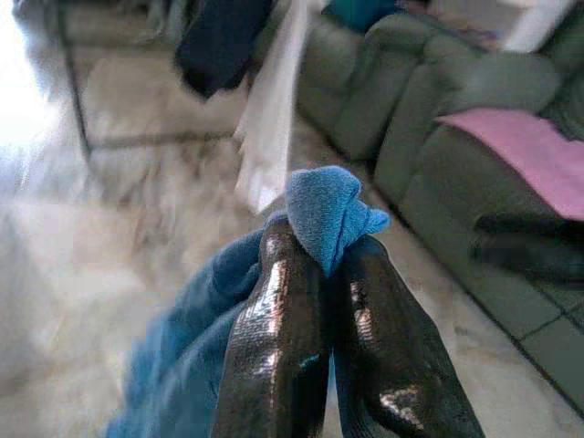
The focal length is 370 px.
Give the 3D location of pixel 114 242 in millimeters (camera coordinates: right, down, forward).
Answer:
(-457, 59, 929)

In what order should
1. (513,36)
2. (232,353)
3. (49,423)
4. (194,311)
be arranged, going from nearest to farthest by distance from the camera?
1. (232,353)
2. (194,311)
3. (49,423)
4. (513,36)

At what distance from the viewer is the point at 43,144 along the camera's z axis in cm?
110.0

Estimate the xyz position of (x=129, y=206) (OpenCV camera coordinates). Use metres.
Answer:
(-0.461, -0.035, 1.020)

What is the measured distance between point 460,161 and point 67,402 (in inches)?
40.56

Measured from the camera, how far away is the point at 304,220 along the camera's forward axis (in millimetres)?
77

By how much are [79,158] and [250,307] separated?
4.040ft

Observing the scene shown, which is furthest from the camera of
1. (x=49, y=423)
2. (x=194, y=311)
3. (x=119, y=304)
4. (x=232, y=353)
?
(x=119, y=304)

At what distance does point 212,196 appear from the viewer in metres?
1.146

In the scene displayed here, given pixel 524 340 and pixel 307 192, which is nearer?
pixel 307 192

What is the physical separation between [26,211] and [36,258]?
15.3 cm

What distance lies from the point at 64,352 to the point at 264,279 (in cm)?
85.1

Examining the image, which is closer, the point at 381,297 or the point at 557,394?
the point at 381,297

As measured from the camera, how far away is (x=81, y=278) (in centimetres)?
84.6

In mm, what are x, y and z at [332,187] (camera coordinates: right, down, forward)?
(8, -7, 77)

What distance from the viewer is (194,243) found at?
99.5 centimetres

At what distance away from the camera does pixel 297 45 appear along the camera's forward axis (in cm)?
80.2

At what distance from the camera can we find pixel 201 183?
46.18 inches

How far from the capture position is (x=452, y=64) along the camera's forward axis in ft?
3.201

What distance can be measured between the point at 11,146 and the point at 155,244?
1.777 feet

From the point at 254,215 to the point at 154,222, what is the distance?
0.291 meters

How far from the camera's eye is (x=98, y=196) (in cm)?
101.5

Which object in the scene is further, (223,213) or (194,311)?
(223,213)
